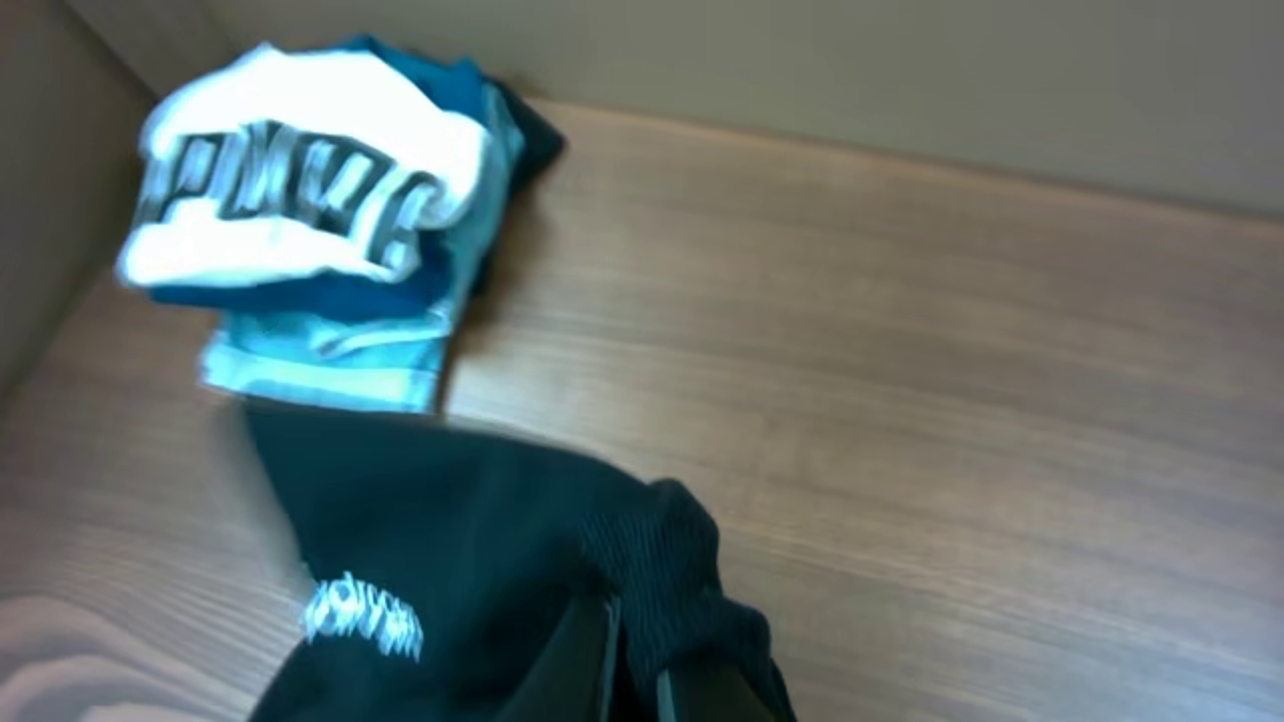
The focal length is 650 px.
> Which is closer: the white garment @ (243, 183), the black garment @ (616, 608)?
black garment
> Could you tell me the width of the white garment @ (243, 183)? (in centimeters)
25.9
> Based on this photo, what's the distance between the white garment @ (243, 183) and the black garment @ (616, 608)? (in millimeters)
509
